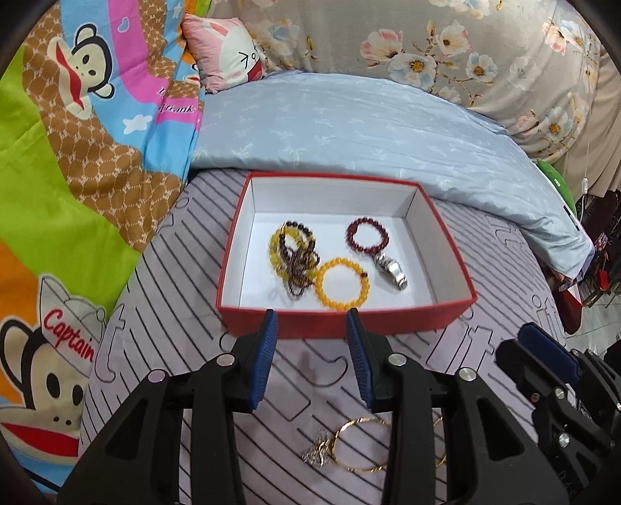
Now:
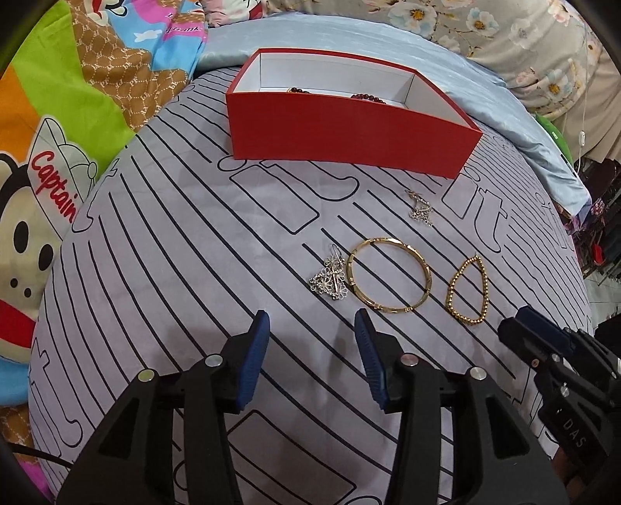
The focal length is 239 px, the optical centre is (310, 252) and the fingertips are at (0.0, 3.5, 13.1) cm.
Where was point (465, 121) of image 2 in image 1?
[465, 279]
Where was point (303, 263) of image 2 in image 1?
[297, 443]
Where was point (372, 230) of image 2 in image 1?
[355, 411]
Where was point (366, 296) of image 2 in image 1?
[346, 465]
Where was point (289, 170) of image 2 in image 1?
[285, 356]
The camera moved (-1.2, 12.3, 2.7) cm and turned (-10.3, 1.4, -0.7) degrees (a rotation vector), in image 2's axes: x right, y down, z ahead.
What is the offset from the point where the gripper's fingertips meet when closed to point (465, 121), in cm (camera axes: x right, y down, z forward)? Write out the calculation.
Match in image 1: (465, 279)
Lens distortion: too large to triangulate
Depth ≈ 18.1 cm
Right of the camera ≈ 16.0 cm
Down from the camera ≈ -13.6 cm
Offset = (right, down, depth) − fingertips = (16.0, -13.6, 18.1) − (0.0, 3.5, 13.1) = (16.0, -17.1, 5.0) cm
Is that point where the fingertips would close? no
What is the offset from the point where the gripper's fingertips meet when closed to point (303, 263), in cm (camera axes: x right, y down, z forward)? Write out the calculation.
Match in image 1: (297, 443)
Lens distortion: too large to triangulate
Depth ≈ 15.2 cm
Right of the camera = (x − centre x) × depth / focal length = (303 − 310) × 15.2 / 239 = -0.4 cm
Down from the camera = (y − centre y) × depth / focal length = (263 − 252) × 15.2 / 239 = 0.7 cm
Offset = (right, down, depth) − fingertips = (-0.4, 0.7, 15.2) − (0.0, 3.5, 13.1) = (-0.4, -2.8, 2.1) cm
Is that point where the fingertips would close? no
